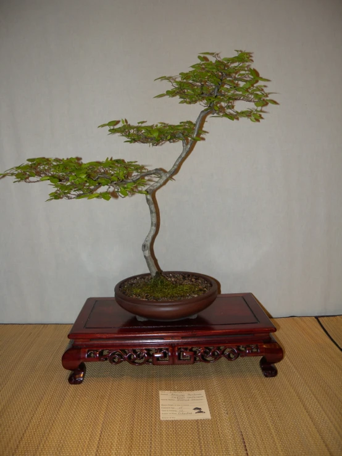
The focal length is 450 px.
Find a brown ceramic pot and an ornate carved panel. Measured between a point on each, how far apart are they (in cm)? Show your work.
Brown ceramic pot: pixel (166, 306), depth ≈ 102.5 cm
Ornate carved panel: pixel (173, 355), depth ≈ 103.8 cm
Gap across the image ≈ 11.4 cm
Depth gap = 103.8 − 102.5 = 1.3 cm
Total distance = √(gap across the image² + depth gap²) = √(11.4² + 1.3²) = 11.5 cm
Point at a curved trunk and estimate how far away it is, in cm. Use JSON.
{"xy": [158, 185], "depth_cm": 109.8}
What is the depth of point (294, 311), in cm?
141.2
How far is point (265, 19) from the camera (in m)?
1.261
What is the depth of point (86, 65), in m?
1.266
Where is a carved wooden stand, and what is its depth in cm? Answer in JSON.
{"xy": [171, 337], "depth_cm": 103.6}
